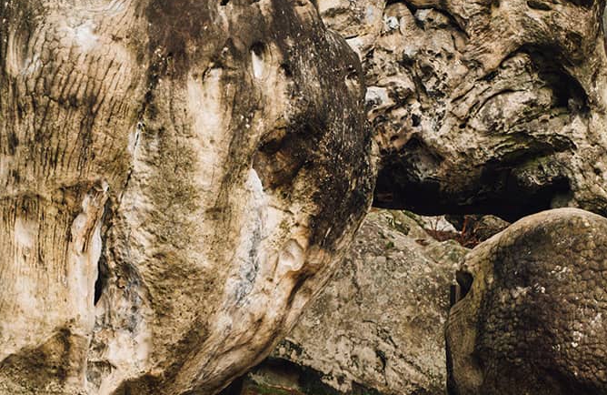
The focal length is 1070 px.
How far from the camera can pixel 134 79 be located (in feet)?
20.3

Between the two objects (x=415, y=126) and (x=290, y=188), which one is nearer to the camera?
(x=290, y=188)

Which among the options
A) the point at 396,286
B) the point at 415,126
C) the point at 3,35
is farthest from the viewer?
the point at 396,286

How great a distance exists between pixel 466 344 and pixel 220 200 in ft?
7.09

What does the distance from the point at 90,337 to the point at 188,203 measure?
0.95 metres

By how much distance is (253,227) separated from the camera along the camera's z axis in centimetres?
666

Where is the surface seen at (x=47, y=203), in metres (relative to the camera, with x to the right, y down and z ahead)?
(-1.45, 0.03, 6.03)

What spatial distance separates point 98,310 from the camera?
246 inches

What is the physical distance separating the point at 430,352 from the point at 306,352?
1565 millimetres

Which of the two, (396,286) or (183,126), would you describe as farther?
(396,286)

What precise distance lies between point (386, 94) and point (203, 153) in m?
2.53

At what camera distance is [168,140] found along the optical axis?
6301 millimetres

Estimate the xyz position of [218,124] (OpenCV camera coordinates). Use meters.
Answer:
(-0.51, -0.44, 6.41)

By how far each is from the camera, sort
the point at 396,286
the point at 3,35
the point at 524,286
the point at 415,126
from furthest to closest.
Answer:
the point at 396,286 → the point at 415,126 → the point at 524,286 → the point at 3,35

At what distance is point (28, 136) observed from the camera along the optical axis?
6032 millimetres

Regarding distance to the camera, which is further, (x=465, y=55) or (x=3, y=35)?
(x=465, y=55)

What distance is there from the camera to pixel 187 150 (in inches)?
249

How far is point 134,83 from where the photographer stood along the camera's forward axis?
20.3 feet

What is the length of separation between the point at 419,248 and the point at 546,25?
635 cm

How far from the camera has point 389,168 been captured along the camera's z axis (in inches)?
344

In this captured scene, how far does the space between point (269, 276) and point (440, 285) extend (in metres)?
7.03

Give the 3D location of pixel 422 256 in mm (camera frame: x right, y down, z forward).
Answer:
(1535, 746, 14012)

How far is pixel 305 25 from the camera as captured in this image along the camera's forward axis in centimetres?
700
